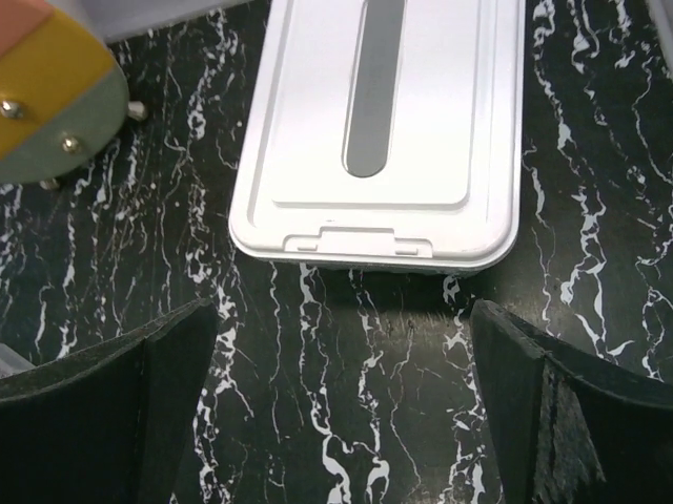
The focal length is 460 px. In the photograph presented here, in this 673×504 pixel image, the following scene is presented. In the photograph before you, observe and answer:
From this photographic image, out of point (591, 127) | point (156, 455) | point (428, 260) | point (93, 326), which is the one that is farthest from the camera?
point (93, 326)

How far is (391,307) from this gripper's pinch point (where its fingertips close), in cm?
31.3

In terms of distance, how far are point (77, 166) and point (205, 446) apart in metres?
0.40

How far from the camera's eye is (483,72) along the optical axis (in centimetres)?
32.2

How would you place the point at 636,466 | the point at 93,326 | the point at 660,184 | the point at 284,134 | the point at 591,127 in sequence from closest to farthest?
the point at 636,466, the point at 284,134, the point at 660,184, the point at 591,127, the point at 93,326

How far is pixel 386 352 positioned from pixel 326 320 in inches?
2.80

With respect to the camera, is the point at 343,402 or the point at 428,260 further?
the point at 343,402

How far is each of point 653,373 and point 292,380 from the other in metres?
0.33

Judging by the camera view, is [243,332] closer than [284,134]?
No

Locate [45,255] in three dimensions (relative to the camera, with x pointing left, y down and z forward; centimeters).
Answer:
(38.1, 0.5, 61.9)

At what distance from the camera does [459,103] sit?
0.32m

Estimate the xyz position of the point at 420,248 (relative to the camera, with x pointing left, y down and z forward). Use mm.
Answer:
(-57, -2, 306)

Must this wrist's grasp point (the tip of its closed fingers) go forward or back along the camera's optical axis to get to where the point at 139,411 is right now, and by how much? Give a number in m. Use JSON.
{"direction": "back", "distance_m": 0.049}

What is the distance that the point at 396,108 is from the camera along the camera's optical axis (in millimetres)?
337

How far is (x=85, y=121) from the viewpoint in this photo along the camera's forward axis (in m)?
0.57

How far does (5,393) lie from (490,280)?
1.338ft

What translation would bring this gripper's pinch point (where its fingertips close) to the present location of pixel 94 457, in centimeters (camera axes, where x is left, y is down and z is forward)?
(4.5, 1.8, -6.5)

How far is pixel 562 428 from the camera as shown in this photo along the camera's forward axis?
3.15 inches

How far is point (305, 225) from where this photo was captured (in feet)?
1.10

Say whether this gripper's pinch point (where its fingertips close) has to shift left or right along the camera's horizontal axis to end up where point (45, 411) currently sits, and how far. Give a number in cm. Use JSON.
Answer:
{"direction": "left", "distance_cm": 4.6}

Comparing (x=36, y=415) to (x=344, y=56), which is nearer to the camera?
(x=36, y=415)

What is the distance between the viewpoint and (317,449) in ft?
1.45

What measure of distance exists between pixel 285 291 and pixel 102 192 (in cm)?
30.6

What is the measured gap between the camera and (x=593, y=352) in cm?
38.7

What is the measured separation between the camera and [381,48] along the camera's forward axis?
0.36m

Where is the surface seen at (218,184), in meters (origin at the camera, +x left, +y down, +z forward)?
(0.143, -0.082, 0.564)

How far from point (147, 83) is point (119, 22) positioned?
124 mm
